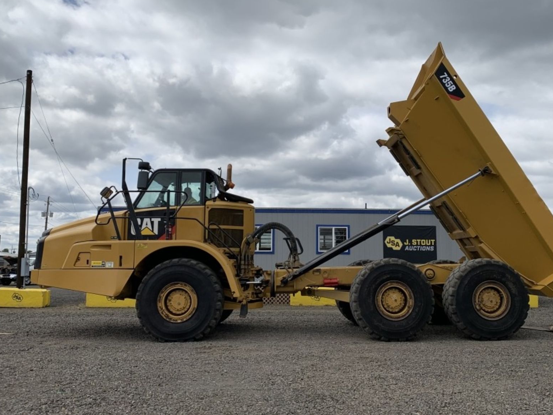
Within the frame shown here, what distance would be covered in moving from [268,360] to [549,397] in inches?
122

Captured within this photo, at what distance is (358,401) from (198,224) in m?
4.64

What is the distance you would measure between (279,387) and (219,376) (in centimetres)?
81

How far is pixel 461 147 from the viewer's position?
26.4 ft

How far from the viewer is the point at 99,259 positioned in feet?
26.2

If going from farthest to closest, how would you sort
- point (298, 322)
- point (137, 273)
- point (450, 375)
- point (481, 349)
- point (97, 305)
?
1. point (97, 305)
2. point (298, 322)
3. point (137, 273)
4. point (481, 349)
5. point (450, 375)

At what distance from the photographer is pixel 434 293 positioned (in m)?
8.70

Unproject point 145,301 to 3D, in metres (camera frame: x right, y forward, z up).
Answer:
(-1.95, 7.74, -1.39)

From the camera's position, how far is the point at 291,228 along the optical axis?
64.8 ft

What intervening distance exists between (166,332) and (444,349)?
4030 millimetres

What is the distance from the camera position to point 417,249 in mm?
19846

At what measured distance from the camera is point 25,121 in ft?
64.0

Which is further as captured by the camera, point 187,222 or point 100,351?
point 187,222

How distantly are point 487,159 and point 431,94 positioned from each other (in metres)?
1.36

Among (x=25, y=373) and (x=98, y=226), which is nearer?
(x=25, y=373)

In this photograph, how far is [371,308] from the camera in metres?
7.66

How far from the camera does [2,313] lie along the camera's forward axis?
1249 cm

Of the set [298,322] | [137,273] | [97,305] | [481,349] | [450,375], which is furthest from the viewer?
[97,305]

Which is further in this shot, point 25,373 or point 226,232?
point 226,232

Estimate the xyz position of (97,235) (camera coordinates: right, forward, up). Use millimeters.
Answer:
(-2805, 8207, -447)

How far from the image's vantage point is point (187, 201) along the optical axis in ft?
27.5

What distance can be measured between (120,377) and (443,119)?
19.5ft

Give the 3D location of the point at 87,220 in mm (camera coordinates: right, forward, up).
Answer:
(-3110, 8587, -220)
